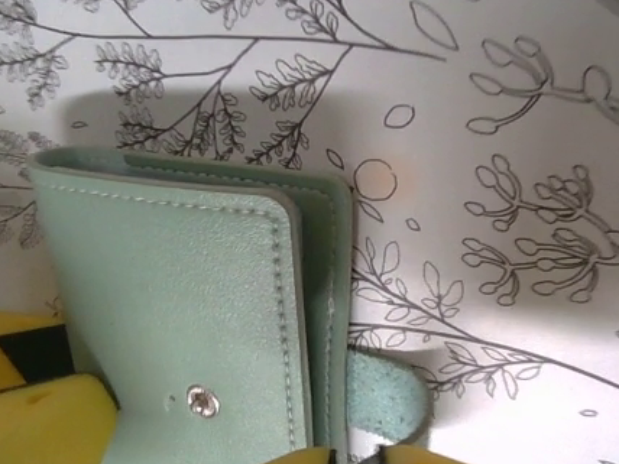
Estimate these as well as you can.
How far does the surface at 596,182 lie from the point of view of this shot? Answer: Around 9.6 cm.
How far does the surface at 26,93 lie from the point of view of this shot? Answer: Around 14.9 cm.
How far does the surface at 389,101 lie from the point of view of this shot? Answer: Around 10.8 cm.
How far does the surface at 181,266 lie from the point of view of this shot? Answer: Around 11.4 cm.
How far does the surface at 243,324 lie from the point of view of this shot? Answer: Around 11.4 cm.
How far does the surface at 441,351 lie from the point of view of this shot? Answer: Around 12.1 cm.
